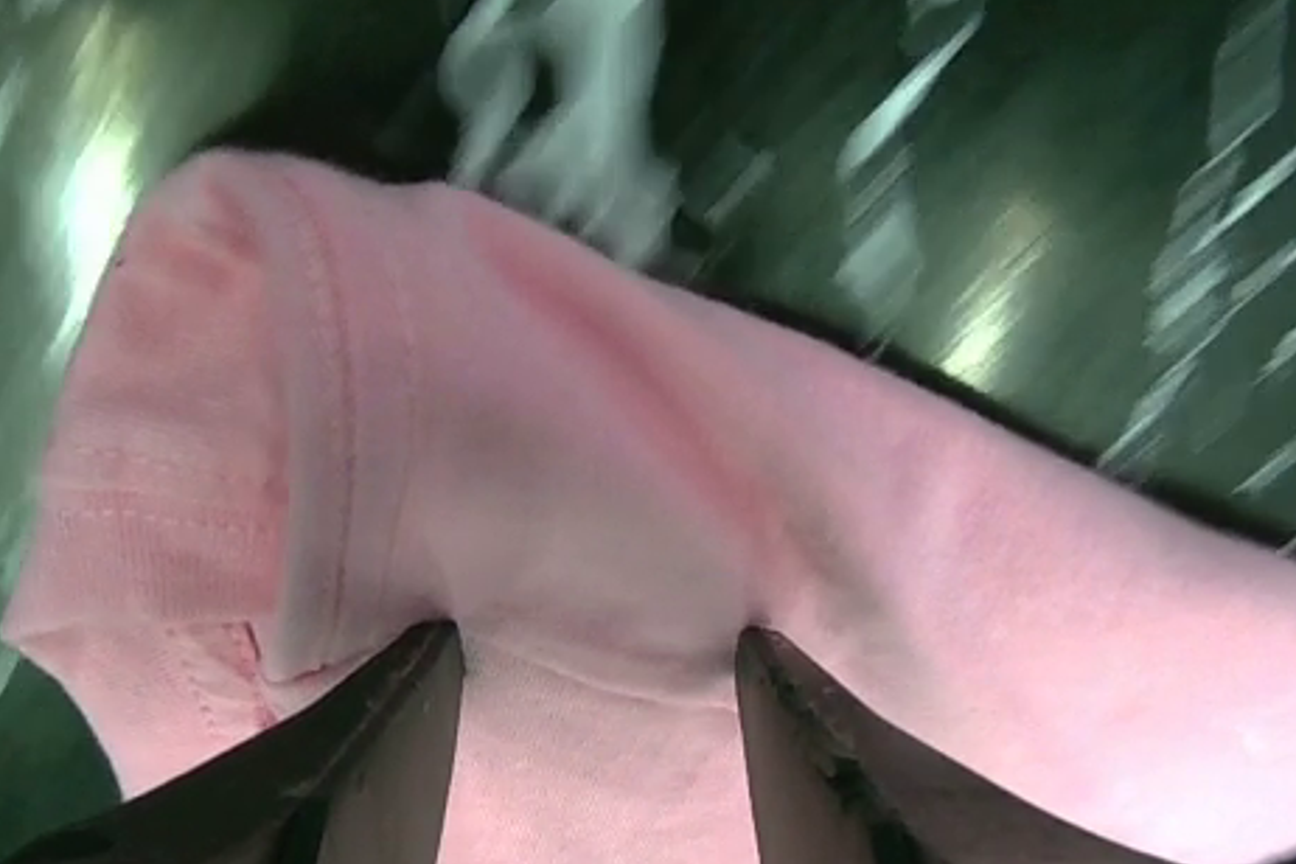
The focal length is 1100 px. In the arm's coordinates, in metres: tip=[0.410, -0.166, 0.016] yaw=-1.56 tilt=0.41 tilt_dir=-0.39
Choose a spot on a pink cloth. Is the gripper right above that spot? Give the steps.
Pink cloth: at (363, 408)
Spot straight below the gripper: (592, 651)
Offset right in the picture ~ -0.028 m
Offset up in the picture ~ 0.038 m
Picture right, in the arm's axes = (cos(yaw), sin(yaw)) = (cos(-1.56), sin(-1.56)) = (0.011, -1.000)
Picture up, in the arm's axes = (-sin(yaw), cos(yaw)) = (1.000, 0.011)
Move = offset right * picture right + offset up * picture up = -0.028 * (0.011, -1.000) + 0.038 * (1.000, 0.011) = (0.038, 0.028) m
Target = tip + move = (0.410, -0.166) + (0.038, 0.028) = (0.448, -0.138) m
Distance to move = sqrt(0.038**2 + 0.028**2) = 0.047 m
Lined up (within 0.02 m)? 0.047 >= 0.02, so no
